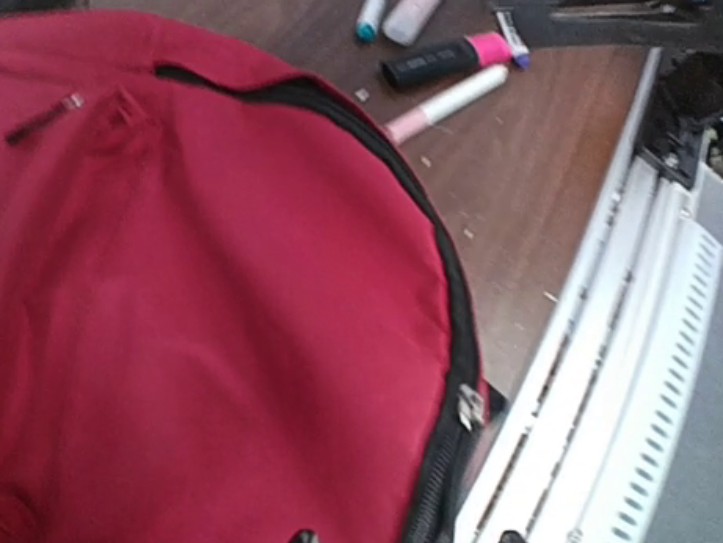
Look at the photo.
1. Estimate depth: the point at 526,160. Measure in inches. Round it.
14 inches
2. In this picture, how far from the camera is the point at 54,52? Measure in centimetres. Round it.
27 centimetres
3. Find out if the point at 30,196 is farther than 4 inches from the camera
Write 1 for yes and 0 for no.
1
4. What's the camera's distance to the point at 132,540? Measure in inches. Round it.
8 inches
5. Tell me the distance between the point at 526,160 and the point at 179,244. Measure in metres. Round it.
0.25 metres
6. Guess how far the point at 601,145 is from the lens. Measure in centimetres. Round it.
39 centimetres
